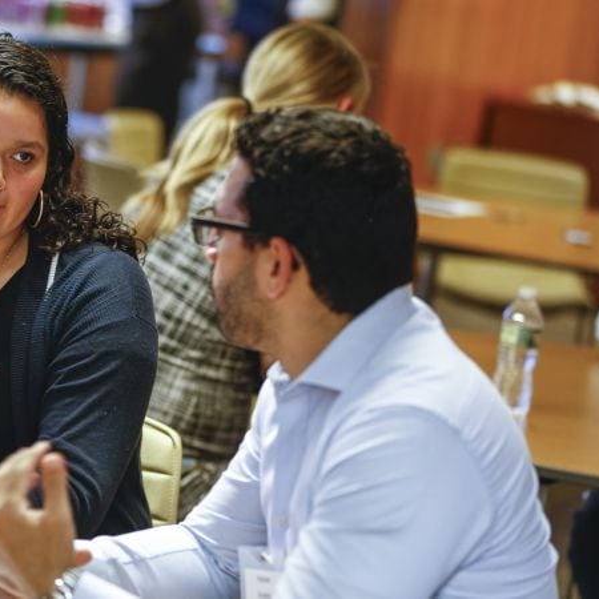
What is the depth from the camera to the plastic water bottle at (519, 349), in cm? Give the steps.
Edge pixels: (535, 289), (514, 417)
Actual size parallel to the image plane ≈ 28.1 cm
Apparent size = sqrt((535 - 514)^2 + (417 - 289)^2) = 130 px
Focal length ≈ 2580 px
Distance from the camera = focal length * actual size / apparent size = 2580 * 28.1 / 130 = 557.7 cm
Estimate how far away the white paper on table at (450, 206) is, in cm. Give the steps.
Edge pixels: (416, 202), (485, 212)
Actual size parallel to the image plane ≈ 26.5 cm
Apparent size = sqrt((485 - 416)^2 + (212 - 202)^2) = 70 px
Distance from the camera = focal length * actual size / apparent size = 2580 * 26.5 / 70 = 976.7 cm
